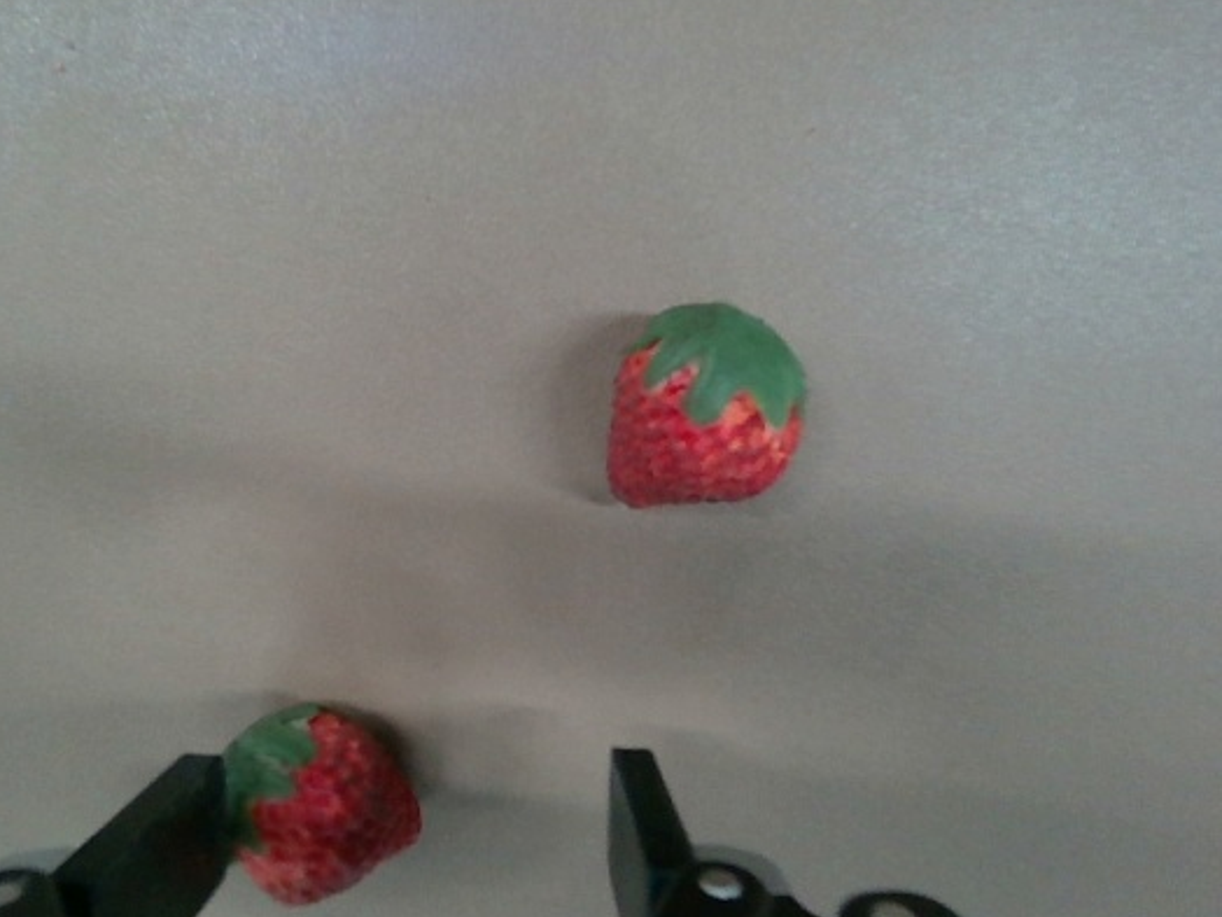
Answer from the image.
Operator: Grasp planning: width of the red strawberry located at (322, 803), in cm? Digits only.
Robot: 3.1
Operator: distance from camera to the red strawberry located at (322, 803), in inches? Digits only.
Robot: 6.0
